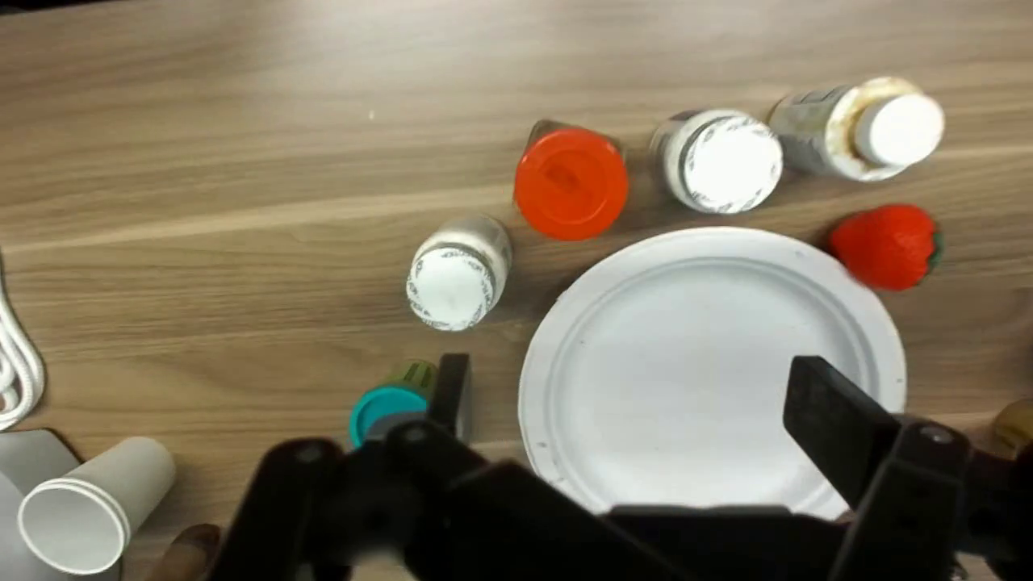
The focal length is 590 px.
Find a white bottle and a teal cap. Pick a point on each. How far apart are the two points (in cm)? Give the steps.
White bottle: at (859, 130), depth ~ 23.4 cm
Teal cap: at (389, 400), depth ~ 30.8 cm
Difference in the image plane ~ 23.5 cm
Depth difference = 30.8 - 23.4 = 7.4 cm
Distance = sqrt(difference in the image plane**2 + depth difference**2) = sqrt(23.5**2 + 7.4**2) = 24.6 cm
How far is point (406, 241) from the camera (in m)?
0.35
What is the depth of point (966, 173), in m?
0.32
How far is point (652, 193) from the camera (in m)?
0.33
